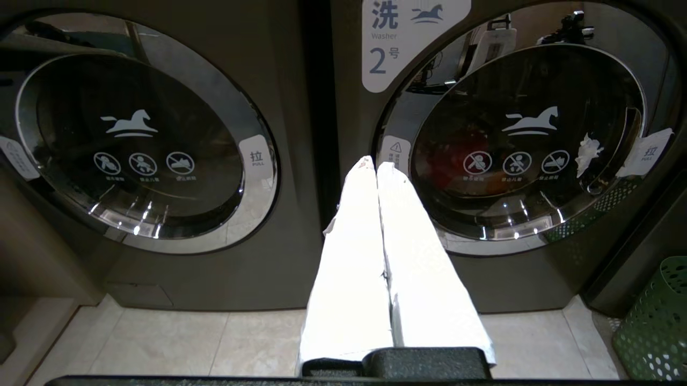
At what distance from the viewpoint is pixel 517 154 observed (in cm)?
67.7

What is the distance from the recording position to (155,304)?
110.7 centimetres

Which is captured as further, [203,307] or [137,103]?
[203,307]

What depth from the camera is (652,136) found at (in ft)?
2.089

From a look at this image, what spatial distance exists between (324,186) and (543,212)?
0.494 m

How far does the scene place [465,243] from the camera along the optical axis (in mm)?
822

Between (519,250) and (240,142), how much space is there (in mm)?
678

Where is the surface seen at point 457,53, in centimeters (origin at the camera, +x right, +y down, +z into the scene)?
(18.4, -22.2, 54.8)

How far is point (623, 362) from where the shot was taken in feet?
2.995

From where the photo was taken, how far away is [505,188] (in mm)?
739

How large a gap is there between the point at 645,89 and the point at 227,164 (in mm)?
761

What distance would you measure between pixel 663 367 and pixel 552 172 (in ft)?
1.736

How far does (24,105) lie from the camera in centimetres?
65.6

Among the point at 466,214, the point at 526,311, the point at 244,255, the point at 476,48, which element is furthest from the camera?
the point at 526,311

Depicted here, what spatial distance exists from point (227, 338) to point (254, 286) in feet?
0.647

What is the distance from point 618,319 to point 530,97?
83.8cm

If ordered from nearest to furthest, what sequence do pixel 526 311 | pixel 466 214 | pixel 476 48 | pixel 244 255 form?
pixel 476 48 → pixel 466 214 → pixel 244 255 → pixel 526 311

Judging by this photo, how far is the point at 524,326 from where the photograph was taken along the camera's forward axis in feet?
3.347

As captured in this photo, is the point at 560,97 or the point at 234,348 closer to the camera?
the point at 560,97

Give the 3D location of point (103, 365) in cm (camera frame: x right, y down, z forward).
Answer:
(-68.8, 49.6, 102.9)

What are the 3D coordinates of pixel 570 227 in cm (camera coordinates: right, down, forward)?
(52.5, 7.3, 79.3)

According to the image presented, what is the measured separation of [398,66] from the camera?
1.858 feet

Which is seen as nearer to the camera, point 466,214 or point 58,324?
point 466,214
